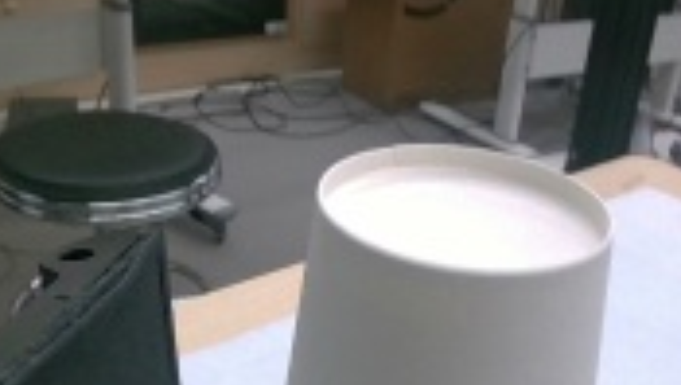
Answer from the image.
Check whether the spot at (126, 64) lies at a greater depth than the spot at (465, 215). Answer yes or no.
Yes.
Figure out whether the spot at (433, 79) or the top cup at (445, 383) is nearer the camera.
The top cup at (445, 383).
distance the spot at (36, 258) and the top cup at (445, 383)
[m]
1.795 metres.
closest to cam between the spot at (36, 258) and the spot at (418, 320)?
The spot at (418, 320).
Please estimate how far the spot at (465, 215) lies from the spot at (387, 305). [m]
0.026 metres.
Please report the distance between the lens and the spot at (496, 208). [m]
0.157 metres.
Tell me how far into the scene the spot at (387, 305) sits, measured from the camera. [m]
0.138 metres.
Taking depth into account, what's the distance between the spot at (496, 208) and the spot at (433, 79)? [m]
2.680 metres.
